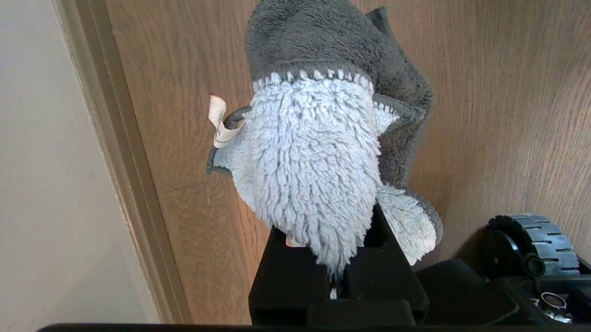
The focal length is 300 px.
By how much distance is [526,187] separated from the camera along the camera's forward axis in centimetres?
50.2

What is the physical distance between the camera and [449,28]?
0.40m

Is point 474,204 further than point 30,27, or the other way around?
point 474,204

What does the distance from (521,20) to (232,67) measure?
0.39 m

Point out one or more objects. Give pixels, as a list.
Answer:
- cloth (313, 170)

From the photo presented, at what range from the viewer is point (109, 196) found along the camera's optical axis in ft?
1.37

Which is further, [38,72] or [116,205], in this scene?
[116,205]

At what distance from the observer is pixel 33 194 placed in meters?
0.31

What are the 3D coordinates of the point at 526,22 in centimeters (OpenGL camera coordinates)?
(30.2, 19.4, -39.3)

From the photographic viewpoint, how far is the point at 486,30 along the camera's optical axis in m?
0.40

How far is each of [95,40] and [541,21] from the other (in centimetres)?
57.0

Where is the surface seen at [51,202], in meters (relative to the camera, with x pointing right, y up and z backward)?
(-0.271, -0.036, -0.329)

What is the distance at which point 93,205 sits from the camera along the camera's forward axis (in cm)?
38.7

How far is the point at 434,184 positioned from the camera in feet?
1.63

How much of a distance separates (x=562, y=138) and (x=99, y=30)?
67.4cm

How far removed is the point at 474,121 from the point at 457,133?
29 millimetres

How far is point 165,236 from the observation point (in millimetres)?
529
